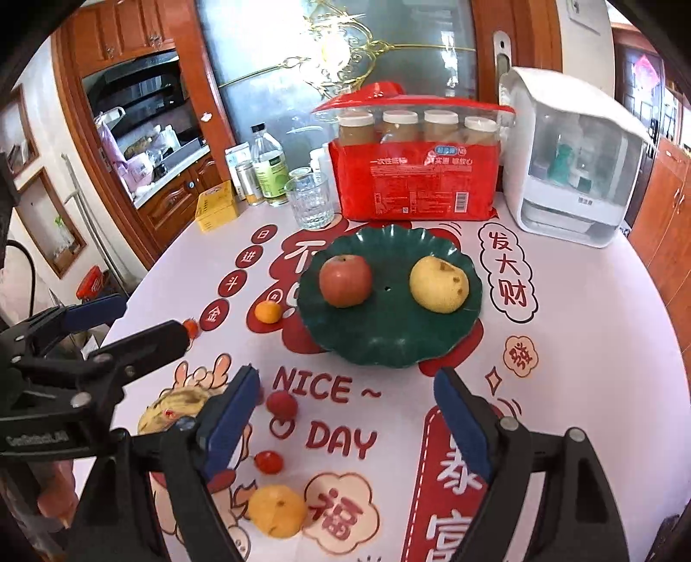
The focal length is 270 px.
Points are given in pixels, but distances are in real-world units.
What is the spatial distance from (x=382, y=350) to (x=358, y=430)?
9.1 centimetres

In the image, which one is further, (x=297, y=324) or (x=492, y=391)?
(x=297, y=324)

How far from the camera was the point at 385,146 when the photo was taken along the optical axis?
0.347 m

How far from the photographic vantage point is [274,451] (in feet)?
0.784

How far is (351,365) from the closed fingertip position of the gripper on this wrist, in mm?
170

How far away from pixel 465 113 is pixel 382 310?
0.336m

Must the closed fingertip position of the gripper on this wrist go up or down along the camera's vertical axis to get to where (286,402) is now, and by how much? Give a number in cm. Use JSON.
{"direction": "down", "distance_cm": 6.9}

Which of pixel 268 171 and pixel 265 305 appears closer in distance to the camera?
pixel 265 305

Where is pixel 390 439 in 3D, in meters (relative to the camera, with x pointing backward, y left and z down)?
(-0.233, -0.043, 0.141)

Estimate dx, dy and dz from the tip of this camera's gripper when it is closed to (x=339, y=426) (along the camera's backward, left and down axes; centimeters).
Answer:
(-12.1, 0.8, 9.6)

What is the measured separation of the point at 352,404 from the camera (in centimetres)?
26.4

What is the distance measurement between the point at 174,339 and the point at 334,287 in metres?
0.226

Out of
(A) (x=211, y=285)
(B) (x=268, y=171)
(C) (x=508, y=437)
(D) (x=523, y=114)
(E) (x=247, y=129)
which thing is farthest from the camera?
(E) (x=247, y=129)

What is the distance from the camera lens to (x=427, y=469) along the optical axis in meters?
0.206

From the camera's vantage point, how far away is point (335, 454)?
0.231m

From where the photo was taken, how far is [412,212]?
1.418ft

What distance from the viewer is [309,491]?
0.207 metres

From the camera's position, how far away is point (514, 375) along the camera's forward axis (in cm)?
24.8

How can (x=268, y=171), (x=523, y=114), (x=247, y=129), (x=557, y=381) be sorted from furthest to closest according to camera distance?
(x=247, y=129)
(x=268, y=171)
(x=523, y=114)
(x=557, y=381)

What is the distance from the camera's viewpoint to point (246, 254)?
46.7cm

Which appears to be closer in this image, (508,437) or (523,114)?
(508,437)

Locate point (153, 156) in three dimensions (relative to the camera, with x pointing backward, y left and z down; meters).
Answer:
(-1.059, 1.115, -0.818)

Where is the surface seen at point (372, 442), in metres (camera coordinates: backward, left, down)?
(-0.235, -0.026, 0.144)

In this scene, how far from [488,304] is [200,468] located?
348 mm

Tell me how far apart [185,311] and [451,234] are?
478 millimetres

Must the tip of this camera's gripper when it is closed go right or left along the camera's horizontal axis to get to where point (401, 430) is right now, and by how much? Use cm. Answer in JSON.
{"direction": "right", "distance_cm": 5.4}

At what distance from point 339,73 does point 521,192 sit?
431mm
